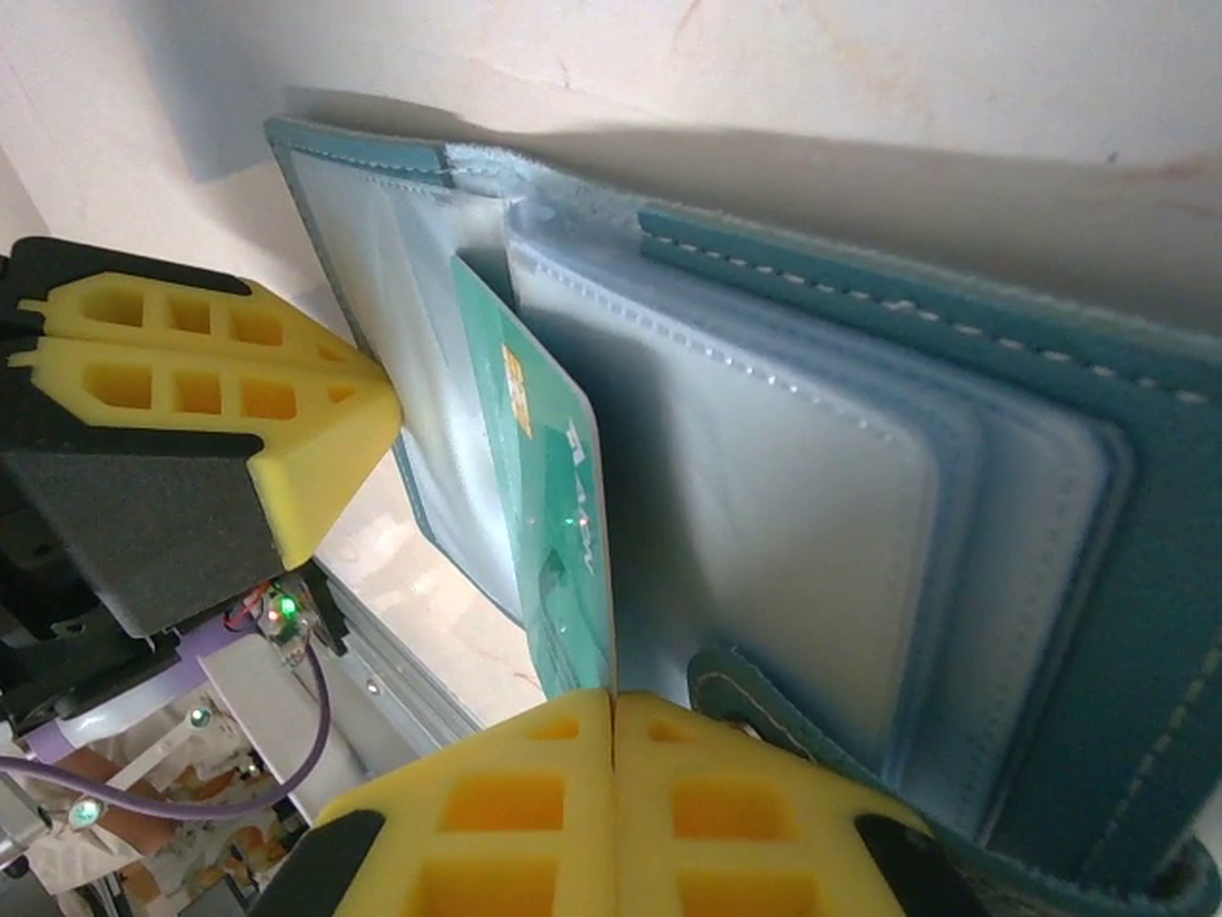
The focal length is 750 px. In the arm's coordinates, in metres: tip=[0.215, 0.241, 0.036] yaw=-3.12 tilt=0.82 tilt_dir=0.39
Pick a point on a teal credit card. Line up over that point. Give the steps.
Teal credit card: at (537, 411)
Going straight down, the gripper lands at: (686, 665)
Gap right in the picture ≈ -0.023 m
Gap up in the picture ≈ 0.032 m
Picture right, in the arm's axes = (cos(yaw), sin(yaw)) = (cos(-3.12), sin(-3.12)) = (-1.000, -0.022)
Picture up, in the arm's axes = (-sin(yaw), cos(yaw)) = (0.022, -1.000)
Move = gap right × picture right + gap up × picture up = -0.023 × (-1.000, -0.022) + 0.032 × (0.022, -1.000) = (0.024, -0.031) m
Goal = tip + move = (0.215, 0.241) + (0.024, -0.031) = (0.239, 0.210) m
Distance to move = √(0.024² + (-0.031)²) = 0.039 m
Lined up before moving (within 0.02 m)? 0.039 ≥ 0.02, so no
